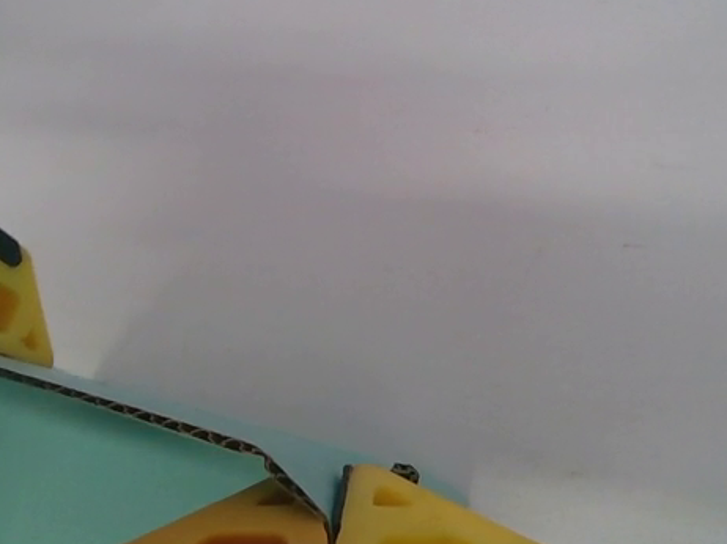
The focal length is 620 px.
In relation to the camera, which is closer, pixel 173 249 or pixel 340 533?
pixel 340 533

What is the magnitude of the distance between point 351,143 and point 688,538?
0.592 ft

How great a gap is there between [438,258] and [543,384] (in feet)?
0.190

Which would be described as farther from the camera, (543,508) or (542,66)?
(542,66)

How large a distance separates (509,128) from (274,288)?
11.1 centimetres

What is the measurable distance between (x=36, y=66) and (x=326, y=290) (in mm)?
208

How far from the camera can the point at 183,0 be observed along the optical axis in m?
0.304

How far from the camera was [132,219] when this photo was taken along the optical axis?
265 millimetres

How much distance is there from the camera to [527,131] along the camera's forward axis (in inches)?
9.43

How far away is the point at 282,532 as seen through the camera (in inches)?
2.83

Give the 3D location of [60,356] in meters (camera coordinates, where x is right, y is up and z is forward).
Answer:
(-0.126, -0.035, 0.249)

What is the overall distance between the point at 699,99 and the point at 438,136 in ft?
0.313

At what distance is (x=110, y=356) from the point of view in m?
0.244

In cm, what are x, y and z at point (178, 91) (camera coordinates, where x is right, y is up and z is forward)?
(-8.7, 8.4, 28.4)

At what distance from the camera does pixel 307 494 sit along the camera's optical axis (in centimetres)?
8.0

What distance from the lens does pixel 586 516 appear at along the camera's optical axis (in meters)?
0.191

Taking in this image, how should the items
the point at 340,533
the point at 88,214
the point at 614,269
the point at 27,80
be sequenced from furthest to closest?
the point at 27,80
the point at 88,214
the point at 614,269
the point at 340,533

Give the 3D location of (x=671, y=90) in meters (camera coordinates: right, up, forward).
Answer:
(0.114, 0.068, 0.233)

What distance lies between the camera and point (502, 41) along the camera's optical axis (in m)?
0.256

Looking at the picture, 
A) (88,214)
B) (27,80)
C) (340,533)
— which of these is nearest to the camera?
(340,533)

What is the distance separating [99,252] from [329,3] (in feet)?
0.503

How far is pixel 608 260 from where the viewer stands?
0.216 metres

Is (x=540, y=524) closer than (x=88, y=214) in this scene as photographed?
Yes
